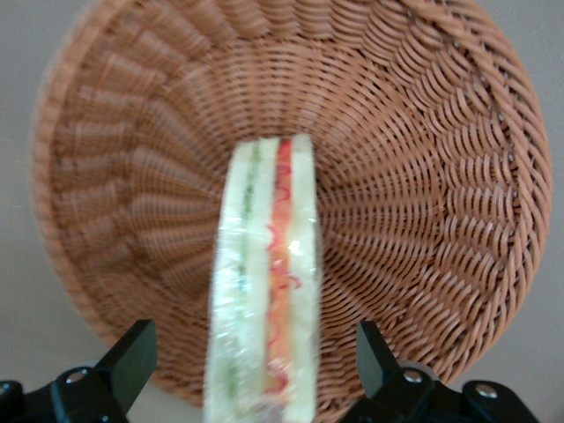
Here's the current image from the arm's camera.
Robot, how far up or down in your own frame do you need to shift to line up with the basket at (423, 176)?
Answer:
It's 6.8 cm up.
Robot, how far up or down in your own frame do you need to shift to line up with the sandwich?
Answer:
It's 1.4 cm up.
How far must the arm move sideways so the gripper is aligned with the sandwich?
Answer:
0.3 cm right or so.
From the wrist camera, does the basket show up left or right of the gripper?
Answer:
I'd say right.
